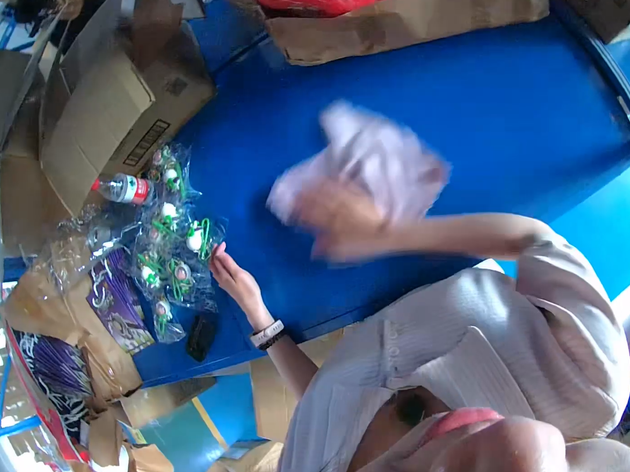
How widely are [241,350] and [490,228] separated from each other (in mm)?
493

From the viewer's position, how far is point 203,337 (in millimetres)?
515

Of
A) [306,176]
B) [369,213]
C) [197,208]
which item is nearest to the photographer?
[369,213]

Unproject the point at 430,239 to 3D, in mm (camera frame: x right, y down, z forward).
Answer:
(154, 4, 349)

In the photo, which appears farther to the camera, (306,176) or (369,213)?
(306,176)

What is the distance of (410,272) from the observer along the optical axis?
382 mm

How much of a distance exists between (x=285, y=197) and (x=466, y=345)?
0.355 metres

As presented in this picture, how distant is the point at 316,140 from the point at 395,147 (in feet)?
0.437

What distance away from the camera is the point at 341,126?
0.437m

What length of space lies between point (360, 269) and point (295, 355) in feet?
0.674

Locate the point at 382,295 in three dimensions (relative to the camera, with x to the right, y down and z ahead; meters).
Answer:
(0.102, 0.091, 0.408)

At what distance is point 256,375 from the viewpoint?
811mm

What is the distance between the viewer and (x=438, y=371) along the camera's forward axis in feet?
0.591

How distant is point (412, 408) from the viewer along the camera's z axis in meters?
0.182

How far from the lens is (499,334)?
0.173 meters

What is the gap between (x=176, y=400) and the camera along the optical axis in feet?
4.827

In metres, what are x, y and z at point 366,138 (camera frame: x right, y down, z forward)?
(0.081, -0.157, 0.421)

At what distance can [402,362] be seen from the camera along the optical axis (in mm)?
220

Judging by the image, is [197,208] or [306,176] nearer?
[306,176]

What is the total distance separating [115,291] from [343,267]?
1.940ft

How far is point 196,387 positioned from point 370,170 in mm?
2068

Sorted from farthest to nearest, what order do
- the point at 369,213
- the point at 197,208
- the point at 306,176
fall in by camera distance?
the point at 197,208, the point at 306,176, the point at 369,213
